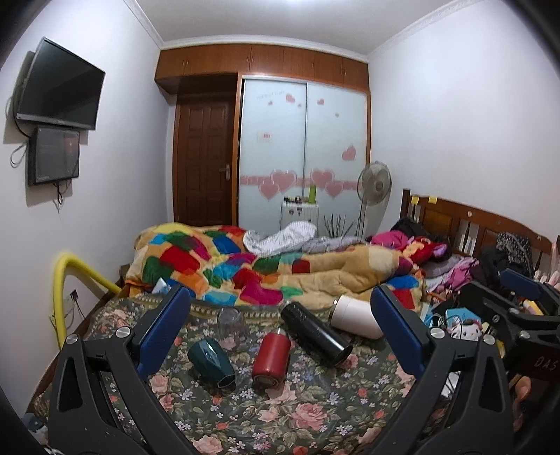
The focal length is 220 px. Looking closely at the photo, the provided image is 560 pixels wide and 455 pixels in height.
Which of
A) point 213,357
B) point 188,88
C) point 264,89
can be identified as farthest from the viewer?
point 188,88

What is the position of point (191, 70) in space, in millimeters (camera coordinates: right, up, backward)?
(-984, 1704, -1764)

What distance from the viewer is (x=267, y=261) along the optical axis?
0.998 meters

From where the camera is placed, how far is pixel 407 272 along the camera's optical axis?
0.864 m

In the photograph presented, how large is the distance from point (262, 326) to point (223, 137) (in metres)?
2.659

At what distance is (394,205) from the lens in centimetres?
190.7

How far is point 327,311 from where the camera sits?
642 millimetres

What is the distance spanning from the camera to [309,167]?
7.459 feet

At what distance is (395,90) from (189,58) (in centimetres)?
223.7

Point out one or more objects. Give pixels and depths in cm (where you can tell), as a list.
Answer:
- white tumbler (355, 316): 43.7 cm
- red flask (270, 360): 33.4 cm
- green faceted cup (211, 362): 31.5 cm
- clear glass (229, 323)
- floral bedspread (280, 412)
- patchwork quilt (244, 259): 99.8 cm

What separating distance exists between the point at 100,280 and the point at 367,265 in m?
1.601

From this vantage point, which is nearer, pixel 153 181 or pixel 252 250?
pixel 252 250

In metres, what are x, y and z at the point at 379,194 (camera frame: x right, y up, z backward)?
(0.939, 0.303, -1.893)

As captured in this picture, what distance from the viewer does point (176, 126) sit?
2469mm

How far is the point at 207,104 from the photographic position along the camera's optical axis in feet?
8.120

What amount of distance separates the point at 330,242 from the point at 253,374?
0.807 m

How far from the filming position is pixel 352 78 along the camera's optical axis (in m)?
2.045

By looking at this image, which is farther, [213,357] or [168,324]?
[213,357]
